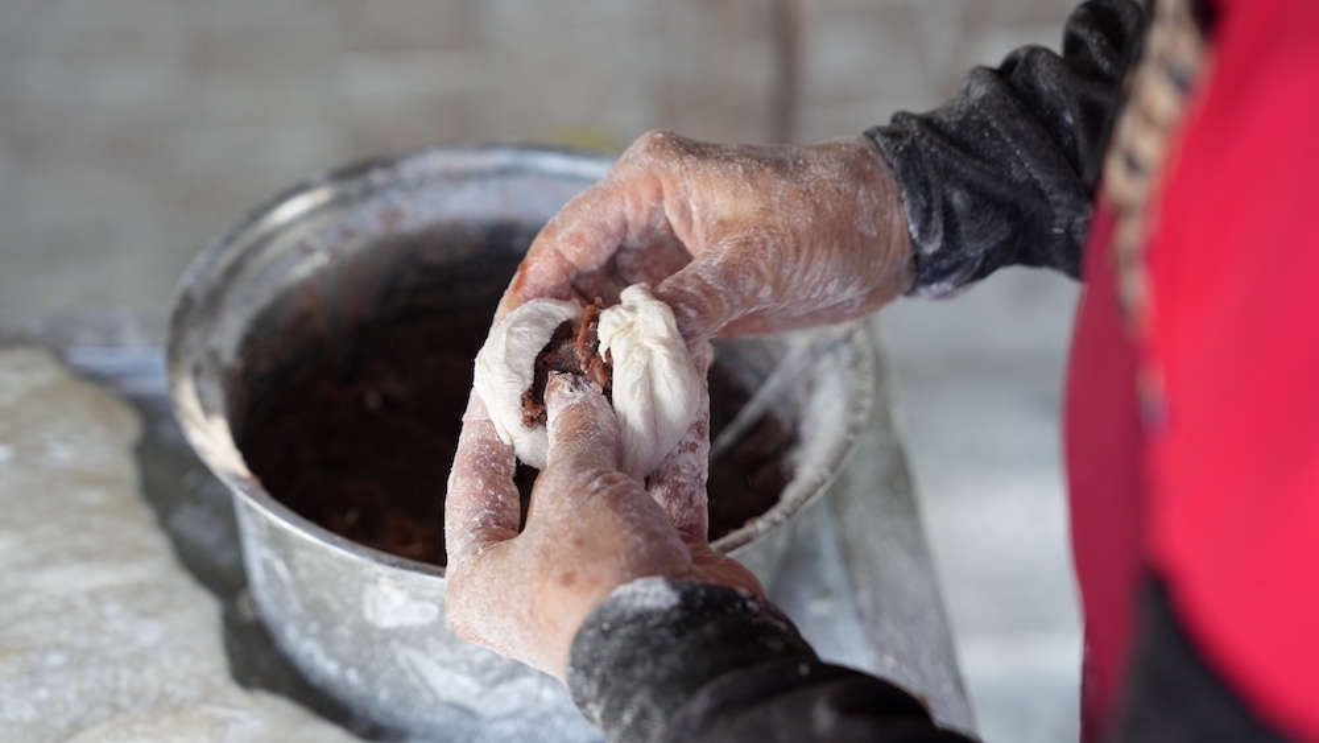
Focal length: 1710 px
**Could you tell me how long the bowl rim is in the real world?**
25.3 cm, roughly.

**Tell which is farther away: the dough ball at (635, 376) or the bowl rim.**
I think the bowl rim.

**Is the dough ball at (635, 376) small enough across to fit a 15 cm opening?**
Yep

